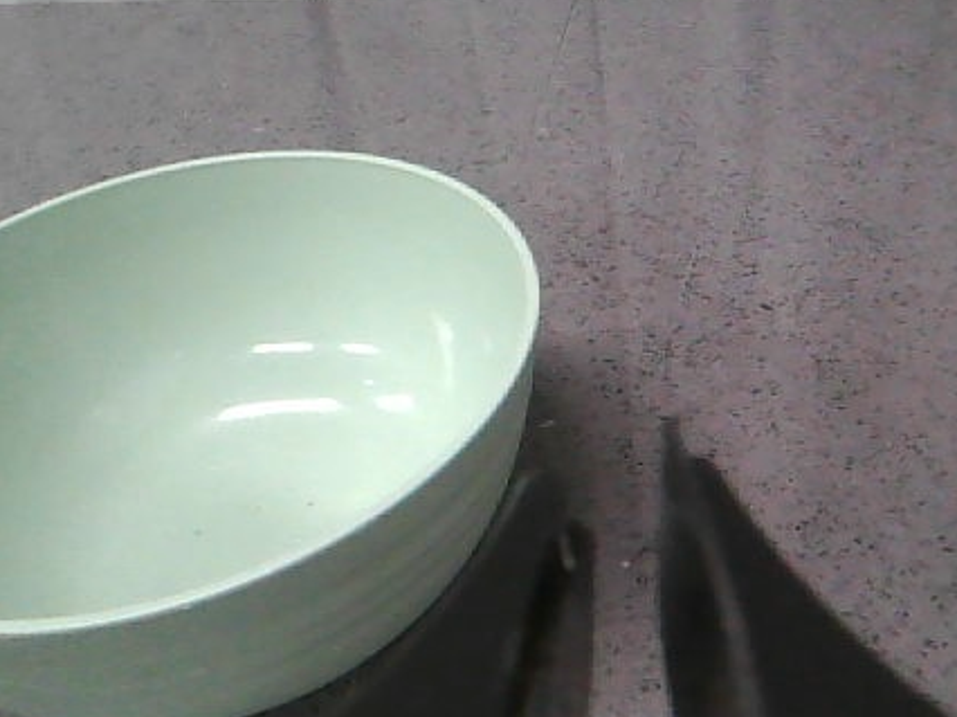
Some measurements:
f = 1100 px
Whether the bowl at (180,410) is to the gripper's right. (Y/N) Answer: N.
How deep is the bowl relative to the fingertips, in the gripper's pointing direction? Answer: 9.7 inches.
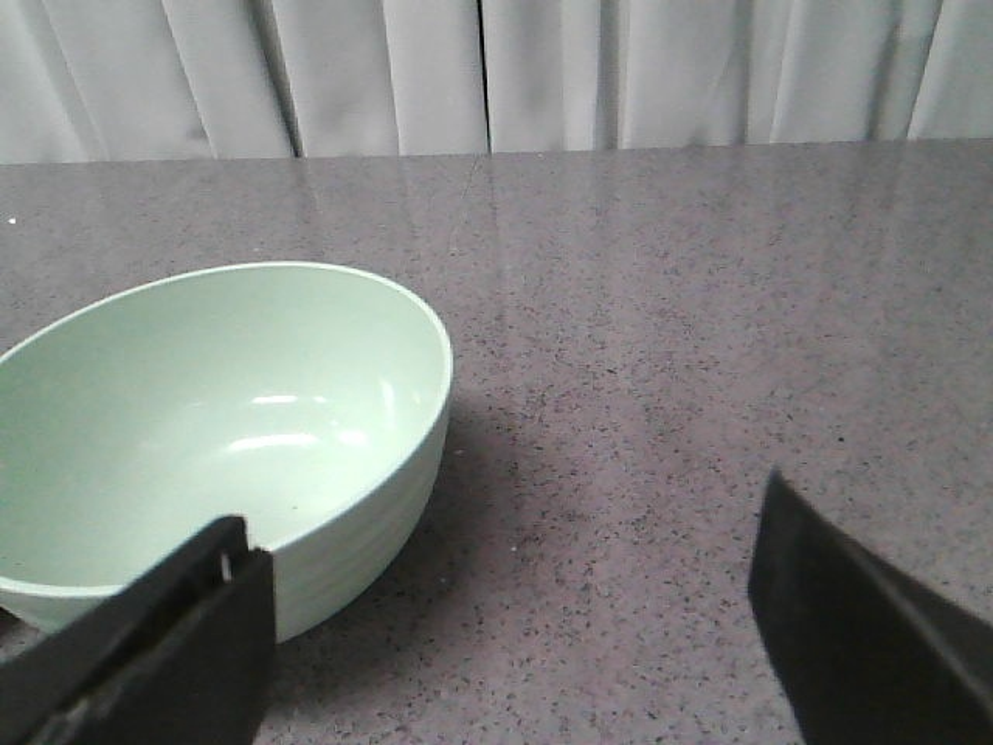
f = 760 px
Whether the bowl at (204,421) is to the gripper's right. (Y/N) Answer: N.
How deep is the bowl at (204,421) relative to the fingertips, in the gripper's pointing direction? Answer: 10.0 inches.
